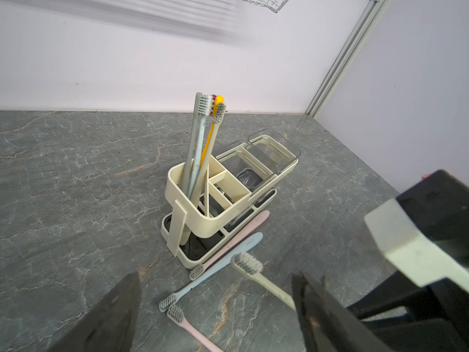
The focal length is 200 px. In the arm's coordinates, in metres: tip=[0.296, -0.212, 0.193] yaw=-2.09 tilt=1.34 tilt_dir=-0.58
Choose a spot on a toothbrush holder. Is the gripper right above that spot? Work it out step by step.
Toothbrush holder: pixel (176, 227)
Spot straight below the gripper: below the picture
Error right in the picture ≈ -0.017 m
Error up in the picture ≈ 0.103 m
Picture right, in the arm's axes = (cos(yaw), sin(yaw)) = (cos(-2.09), sin(-2.09)) = (-0.496, -0.868)
Picture up, in the arm's axes = (-sin(yaw), cos(yaw)) = (0.868, -0.496)
Move = error right · picture right + error up · picture up = -0.017 · (-0.496, -0.868) + 0.103 · (0.868, -0.496) = (0.098, -0.036) m
New position = tip + move = (0.296, -0.212) + (0.098, -0.036) = (0.394, -0.248) m
Distance to move = √(0.098² + (-0.036)²) = 0.104 m
Lined up (within 0.02 m)? 0.104 ≥ 0.02, so no
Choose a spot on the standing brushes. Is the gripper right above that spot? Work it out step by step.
Standing brushes: pixel (200, 140)
Spot straight below the gripper: below the picture
Error right in the picture ≈ -0.008 m
Error up in the picture ≈ 0.166 m
Picture right, in the arm's axes = (cos(yaw), sin(yaw)) = (cos(-2.09), sin(-2.09)) = (-0.496, -0.868)
Picture up, in the arm's axes = (-sin(yaw), cos(yaw)) = (0.868, -0.496)
Move = error right · picture right + error up · picture up = -0.008 · (-0.496, -0.868) + 0.166 · (0.868, -0.496) = (0.148, -0.075) m
New position = tip + move = (0.296, -0.212) + (0.148, -0.075) = (0.444, -0.287) m
Distance to move = √(0.148² + (-0.075)²) = 0.166 m
Lined up (within 0.02 m)? 0.166 ≥ 0.02, so no
